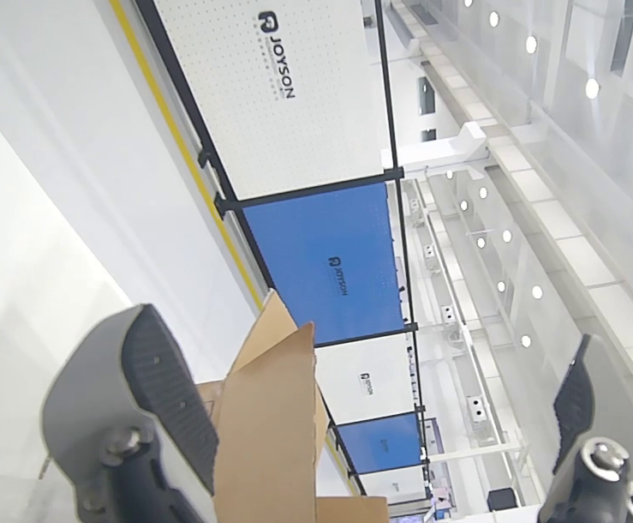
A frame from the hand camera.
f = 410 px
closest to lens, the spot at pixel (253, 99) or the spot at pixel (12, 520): the spot at pixel (12, 520)
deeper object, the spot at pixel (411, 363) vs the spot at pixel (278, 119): the spot at pixel (411, 363)
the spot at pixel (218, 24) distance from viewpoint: 2.12 m
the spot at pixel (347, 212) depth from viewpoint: 2.71 m
